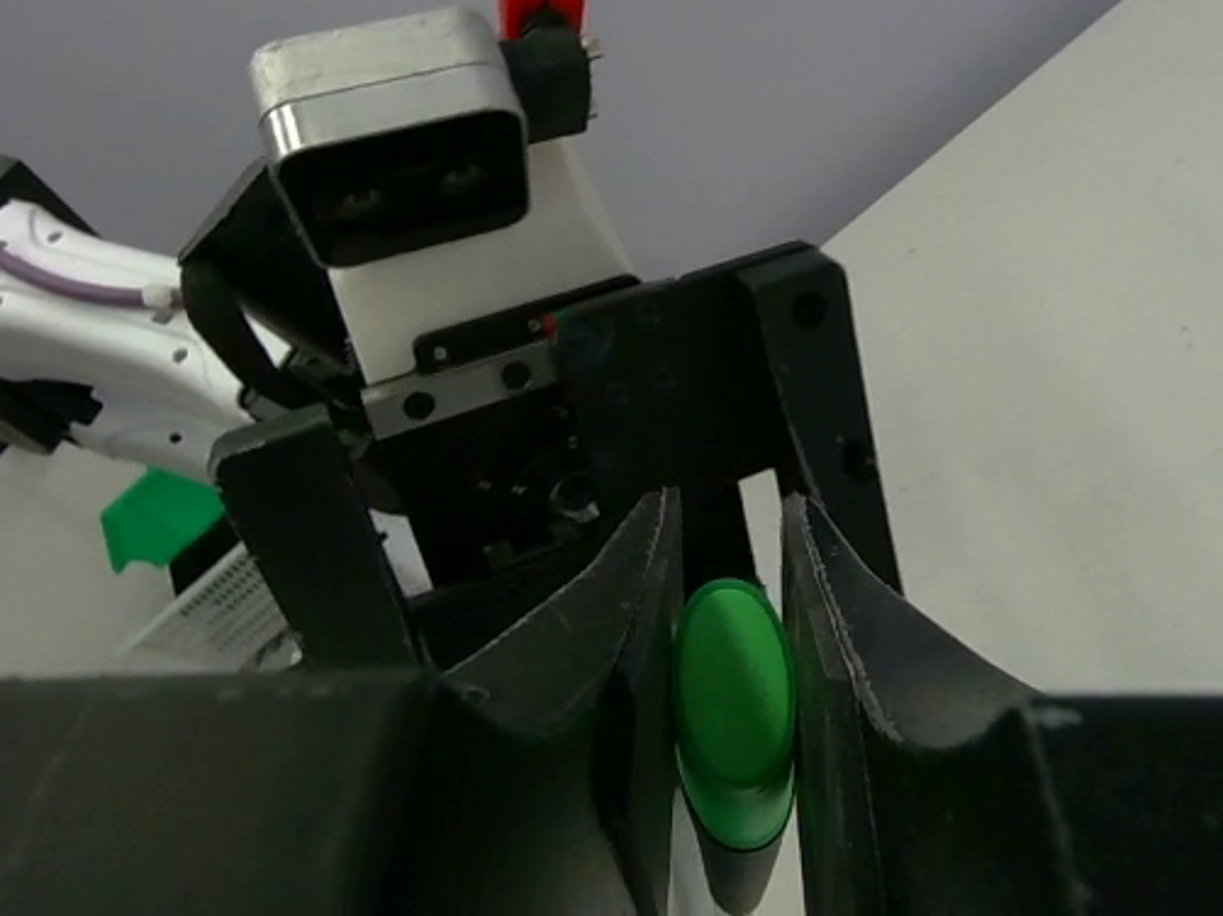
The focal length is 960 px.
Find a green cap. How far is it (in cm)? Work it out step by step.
Location: (732, 649)
Edge pixels: (735, 581), (735, 849)
Apparent size = 849 - 581 = 268 px
True size ≈ 3.2 cm
Depth = focal length · true size / apparent size = 960 · 3.2 / 268 = 11.5 cm
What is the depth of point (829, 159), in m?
0.757
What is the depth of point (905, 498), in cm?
54.4
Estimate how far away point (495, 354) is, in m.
0.198
